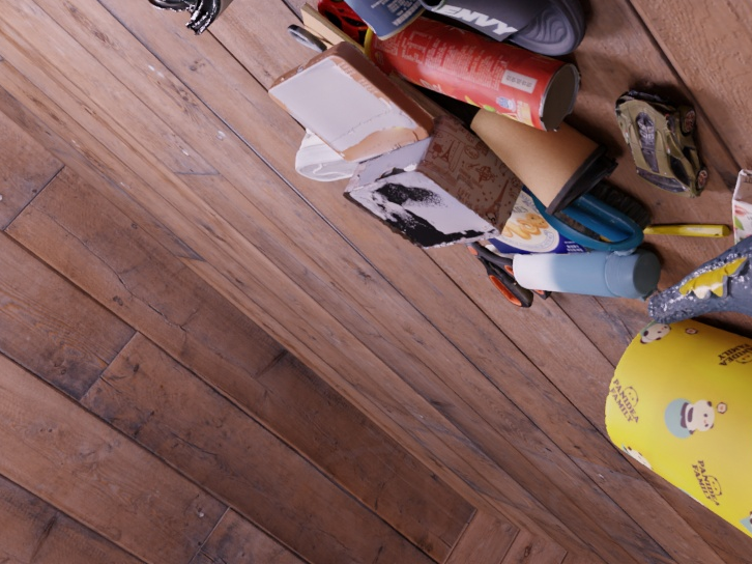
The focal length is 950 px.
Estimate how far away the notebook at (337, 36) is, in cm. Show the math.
Opposite edges: (301, 10), (440, 117)
Actual size parallel to the image plane: about 20.1 cm
Size in pixels = sqrt((440 - 301)^2 + (117 - 10)^2) = 175 px
Depth = focal length * actual size / size in pixels = 950 * 20.1 / 175 = 109.1 cm
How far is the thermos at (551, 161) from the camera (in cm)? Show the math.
Opposite edges: (478, 110), (568, 206)
Actual size parallel to the image plane: about 13.6 cm
Size in pixels = sqrt((568 - 478)^2 + (206 - 110)^2) = 132 px
Depth = focal length * actual size / size in pixels = 950 * 13.6 / 132 = 97.9 cm
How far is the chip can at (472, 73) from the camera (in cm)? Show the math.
Opposite edges: (367, 34), (575, 103)
Actual size parallel to the image plane: about 21.6 cm
Size in pixels = sqrt((575 - 367)^2 + (103 - 34)^2) = 219 px
Depth = focal length * actual size / size in pixels = 950 * 21.6 / 219 = 93.7 cm
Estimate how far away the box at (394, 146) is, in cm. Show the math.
Opposite edges: (280, 77), (500, 234)
Actual size parallel to the image plane: about 29.4 cm
Size in pixels = sqrt((500 - 280)^2 + (234 - 77)^2) = 270 px
Depth = focal length * actual size / size in pixels = 950 * 29.4 / 270 = 103.4 cm
